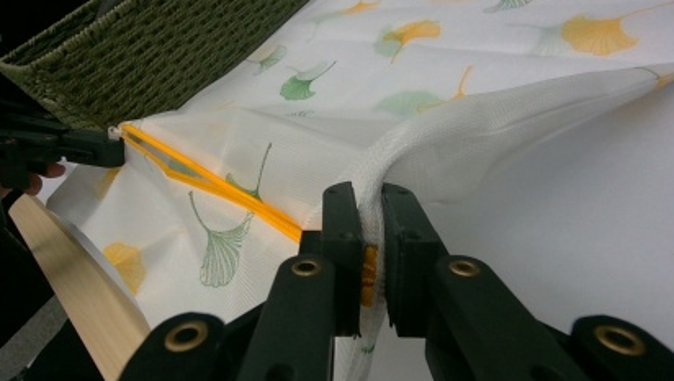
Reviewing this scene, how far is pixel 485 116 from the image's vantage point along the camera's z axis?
5.95 inches

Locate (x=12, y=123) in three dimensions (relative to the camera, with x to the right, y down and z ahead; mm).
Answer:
(-253, -52, 274)

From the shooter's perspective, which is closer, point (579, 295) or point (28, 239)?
point (579, 295)

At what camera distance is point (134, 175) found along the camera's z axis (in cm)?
29.4

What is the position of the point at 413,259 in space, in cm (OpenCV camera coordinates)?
(1.6, 1.4, 7.4)

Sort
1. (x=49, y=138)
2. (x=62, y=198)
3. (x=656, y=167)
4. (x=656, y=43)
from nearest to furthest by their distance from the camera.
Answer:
(x=656, y=167) → (x=656, y=43) → (x=49, y=138) → (x=62, y=198)

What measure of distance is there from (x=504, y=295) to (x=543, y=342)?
0.036 feet

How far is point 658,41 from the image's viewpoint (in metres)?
0.21

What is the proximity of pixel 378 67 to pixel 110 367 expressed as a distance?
29.4cm

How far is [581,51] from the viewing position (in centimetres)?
23.0

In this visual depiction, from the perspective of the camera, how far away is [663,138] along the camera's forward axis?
173 mm

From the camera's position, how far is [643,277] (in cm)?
13.6

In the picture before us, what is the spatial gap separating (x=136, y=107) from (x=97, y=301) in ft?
0.67

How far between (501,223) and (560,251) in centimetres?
2.8

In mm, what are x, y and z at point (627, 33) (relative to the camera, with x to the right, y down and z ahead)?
(184, -100, 224)

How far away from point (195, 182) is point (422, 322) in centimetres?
21.0

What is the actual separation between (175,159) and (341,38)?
22.0 cm

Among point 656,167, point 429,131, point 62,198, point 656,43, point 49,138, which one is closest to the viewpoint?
point 429,131

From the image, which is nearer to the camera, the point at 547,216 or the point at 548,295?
the point at 548,295

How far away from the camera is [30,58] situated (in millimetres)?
482

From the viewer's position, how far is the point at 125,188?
297 millimetres

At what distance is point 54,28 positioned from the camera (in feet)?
1.62

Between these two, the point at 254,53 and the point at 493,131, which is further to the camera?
the point at 254,53
